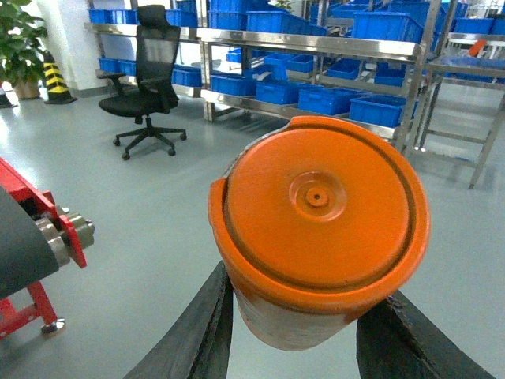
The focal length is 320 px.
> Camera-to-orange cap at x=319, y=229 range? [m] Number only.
0.063
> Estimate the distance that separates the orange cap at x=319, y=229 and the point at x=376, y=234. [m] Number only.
0.011
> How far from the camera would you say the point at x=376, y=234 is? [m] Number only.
0.063
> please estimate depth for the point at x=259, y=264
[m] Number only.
0.062
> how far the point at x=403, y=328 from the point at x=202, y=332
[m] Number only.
0.045
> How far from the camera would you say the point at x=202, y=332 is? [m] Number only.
0.066
